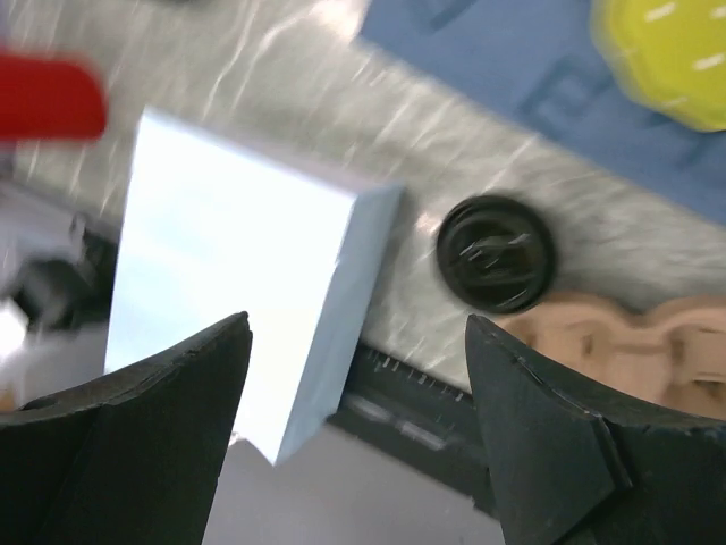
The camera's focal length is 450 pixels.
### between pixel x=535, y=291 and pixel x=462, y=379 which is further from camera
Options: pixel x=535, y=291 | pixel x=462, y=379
pixel x=462, y=379

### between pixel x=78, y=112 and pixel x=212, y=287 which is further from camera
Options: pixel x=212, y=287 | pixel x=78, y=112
pixel x=78, y=112

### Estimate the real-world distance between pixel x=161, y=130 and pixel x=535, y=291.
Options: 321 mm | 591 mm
321 mm

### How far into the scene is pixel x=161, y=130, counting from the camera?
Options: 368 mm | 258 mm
368 mm

